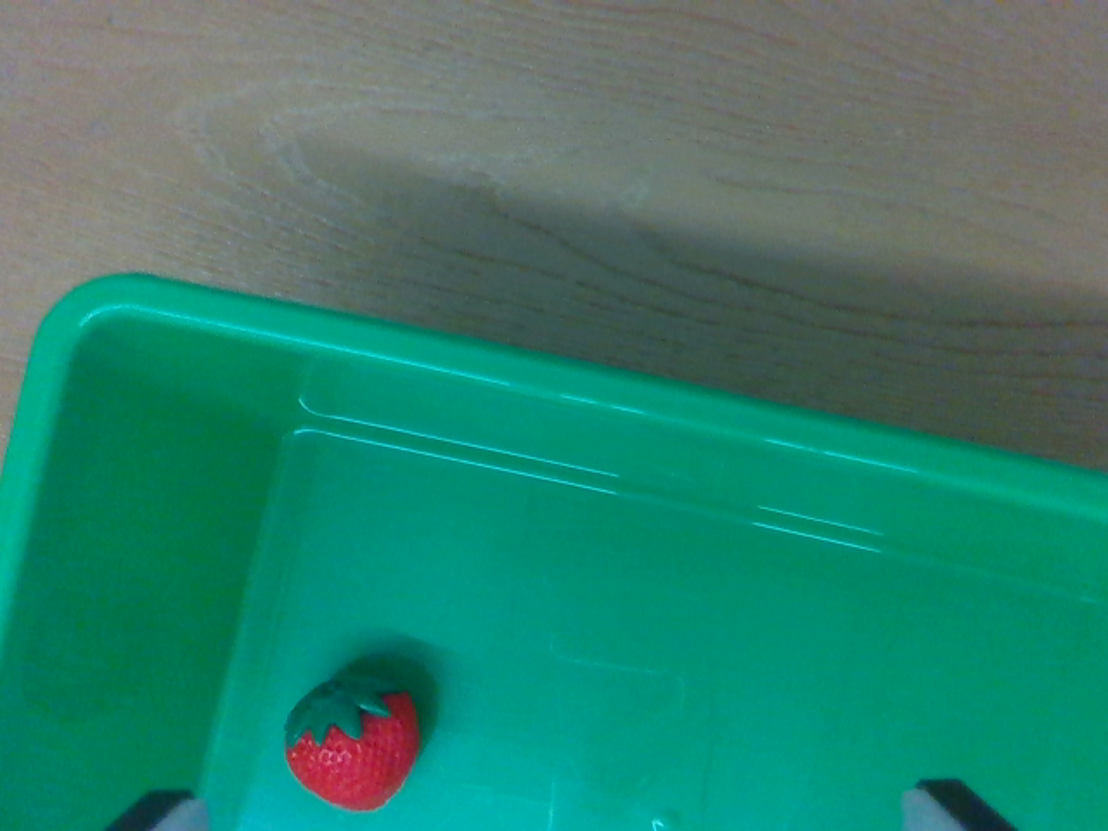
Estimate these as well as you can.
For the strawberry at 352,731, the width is 4.5 centimetres.
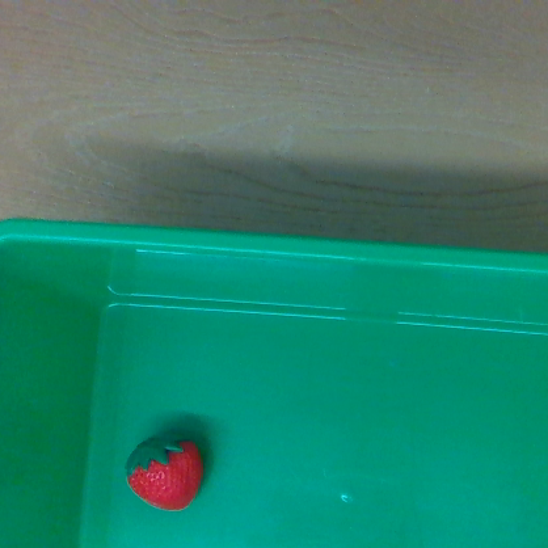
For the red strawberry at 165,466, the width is 4.6 centimetres.
